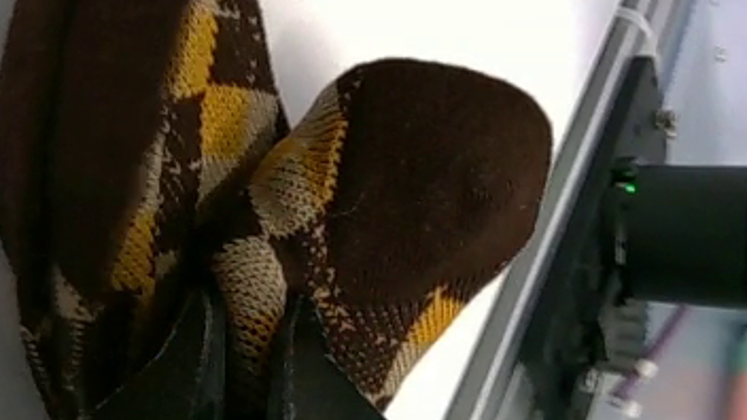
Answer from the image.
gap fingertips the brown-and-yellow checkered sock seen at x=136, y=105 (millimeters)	47
